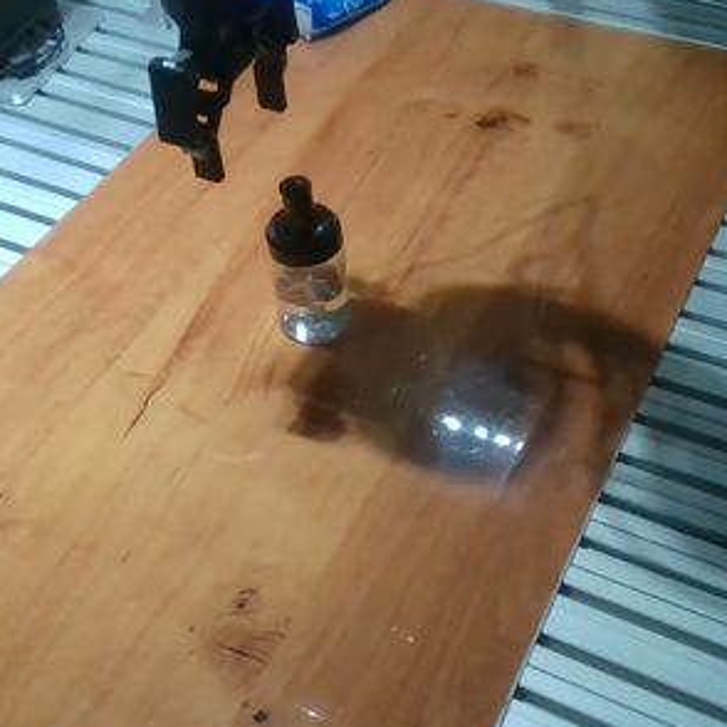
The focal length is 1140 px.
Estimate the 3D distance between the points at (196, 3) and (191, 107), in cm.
6.5
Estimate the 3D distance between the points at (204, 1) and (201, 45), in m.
0.032
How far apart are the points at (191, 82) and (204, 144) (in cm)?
5.5
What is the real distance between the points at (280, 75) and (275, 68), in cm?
0.6
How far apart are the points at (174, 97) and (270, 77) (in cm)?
12.5
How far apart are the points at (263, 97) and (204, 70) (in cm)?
11.1
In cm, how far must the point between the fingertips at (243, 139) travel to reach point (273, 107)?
4.3
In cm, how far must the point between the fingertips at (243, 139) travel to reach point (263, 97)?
4.4
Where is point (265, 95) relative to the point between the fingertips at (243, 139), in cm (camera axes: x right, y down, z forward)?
1.4, -3.7, 1.8
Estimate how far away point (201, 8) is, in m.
0.718
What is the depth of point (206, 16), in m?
0.723
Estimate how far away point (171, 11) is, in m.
0.731
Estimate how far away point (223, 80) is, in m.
0.759
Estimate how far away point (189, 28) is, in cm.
73.2
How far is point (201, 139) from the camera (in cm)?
77.5
